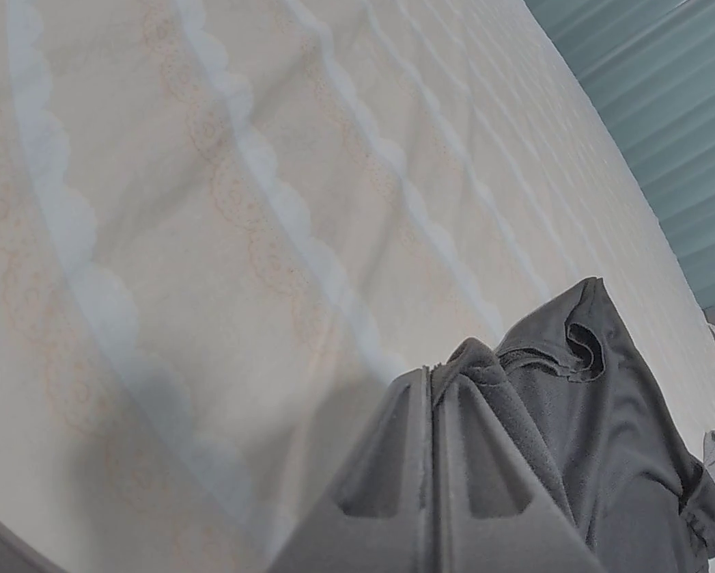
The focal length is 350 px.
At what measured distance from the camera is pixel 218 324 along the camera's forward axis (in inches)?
4.68

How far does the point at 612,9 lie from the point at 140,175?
1.680m

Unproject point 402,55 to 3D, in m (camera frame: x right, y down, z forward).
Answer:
(0.029, -0.174, 0.231)

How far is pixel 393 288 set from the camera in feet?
0.547

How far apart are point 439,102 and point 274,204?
0.569 ft

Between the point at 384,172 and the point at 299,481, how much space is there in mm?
147

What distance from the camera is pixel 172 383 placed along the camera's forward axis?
0.349ft

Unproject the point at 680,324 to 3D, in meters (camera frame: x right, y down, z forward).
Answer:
(0.703, 0.130, 0.602)

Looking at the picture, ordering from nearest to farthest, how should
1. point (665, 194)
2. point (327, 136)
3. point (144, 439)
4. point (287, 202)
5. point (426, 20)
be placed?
point (144, 439), point (287, 202), point (327, 136), point (426, 20), point (665, 194)

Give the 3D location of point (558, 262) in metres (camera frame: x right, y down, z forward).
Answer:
(0.177, -0.015, 0.282)

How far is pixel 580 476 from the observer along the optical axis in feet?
0.630

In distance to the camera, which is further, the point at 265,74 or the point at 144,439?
the point at 265,74

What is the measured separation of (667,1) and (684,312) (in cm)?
121.3

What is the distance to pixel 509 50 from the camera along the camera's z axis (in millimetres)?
437

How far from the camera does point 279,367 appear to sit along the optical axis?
0.127m

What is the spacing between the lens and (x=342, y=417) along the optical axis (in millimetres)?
135

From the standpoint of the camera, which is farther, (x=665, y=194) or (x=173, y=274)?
(x=665, y=194)

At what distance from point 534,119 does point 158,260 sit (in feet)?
1.458

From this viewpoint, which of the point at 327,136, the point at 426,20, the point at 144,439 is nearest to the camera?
the point at 144,439

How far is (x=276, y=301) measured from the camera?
13.3cm

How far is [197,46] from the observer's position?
0.132 metres

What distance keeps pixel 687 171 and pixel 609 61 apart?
58.3cm

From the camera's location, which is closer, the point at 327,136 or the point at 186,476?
the point at 186,476
